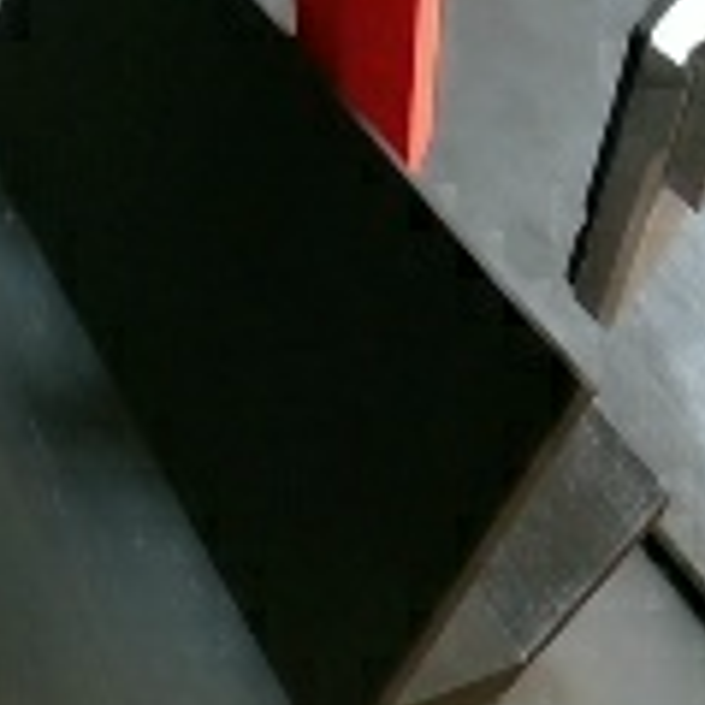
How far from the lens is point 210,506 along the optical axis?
0.439ft

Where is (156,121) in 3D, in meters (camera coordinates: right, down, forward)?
(-0.031, -0.028, 0.146)

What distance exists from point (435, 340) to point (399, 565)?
22 millimetres

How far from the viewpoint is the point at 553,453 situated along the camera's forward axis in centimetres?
11.2

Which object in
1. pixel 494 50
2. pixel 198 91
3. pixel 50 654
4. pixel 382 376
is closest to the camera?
pixel 50 654

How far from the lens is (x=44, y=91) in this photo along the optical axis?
0.161 metres

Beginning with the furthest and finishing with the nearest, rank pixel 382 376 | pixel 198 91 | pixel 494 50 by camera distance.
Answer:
pixel 494 50 > pixel 198 91 > pixel 382 376

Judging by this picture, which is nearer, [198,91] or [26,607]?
[26,607]

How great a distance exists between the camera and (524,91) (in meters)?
0.431

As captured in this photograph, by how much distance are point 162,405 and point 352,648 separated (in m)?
0.041

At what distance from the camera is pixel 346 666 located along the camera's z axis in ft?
0.397

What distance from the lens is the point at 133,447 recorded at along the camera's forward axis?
0.137 metres

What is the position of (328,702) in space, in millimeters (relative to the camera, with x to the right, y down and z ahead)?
(-3, 33, 122)

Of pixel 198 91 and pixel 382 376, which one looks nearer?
pixel 382 376

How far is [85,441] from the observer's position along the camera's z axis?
0.130 metres

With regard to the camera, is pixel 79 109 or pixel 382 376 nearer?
pixel 382 376

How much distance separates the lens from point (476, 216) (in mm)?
394

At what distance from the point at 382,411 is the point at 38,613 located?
4.5 cm

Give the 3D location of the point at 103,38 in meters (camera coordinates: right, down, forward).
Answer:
(-0.042, -0.040, 0.154)

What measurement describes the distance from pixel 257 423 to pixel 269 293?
0.046 ft

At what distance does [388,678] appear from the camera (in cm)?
11.8
